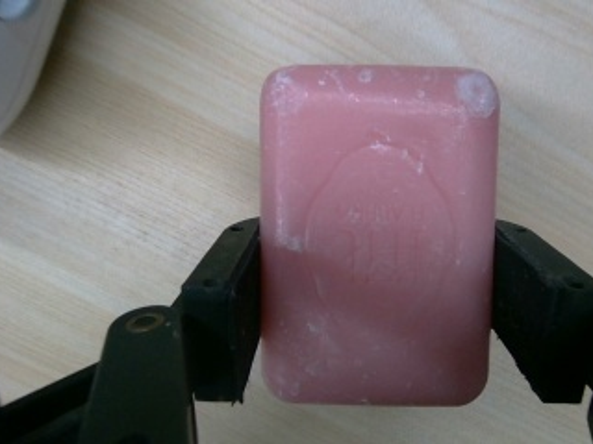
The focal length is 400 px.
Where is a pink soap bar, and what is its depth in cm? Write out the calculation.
Location: (378, 134)
Opposite edges: (379, 67), (379, 404)
Apparent size = 404 - 67 = 337 px
Actual size ≈ 6.9 cm
Distance from the camera = focal length · actual size / apparent size = 400 · 6.9 / 337 = 8.2 cm
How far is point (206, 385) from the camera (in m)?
0.073
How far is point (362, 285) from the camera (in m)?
0.082
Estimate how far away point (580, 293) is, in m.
0.067
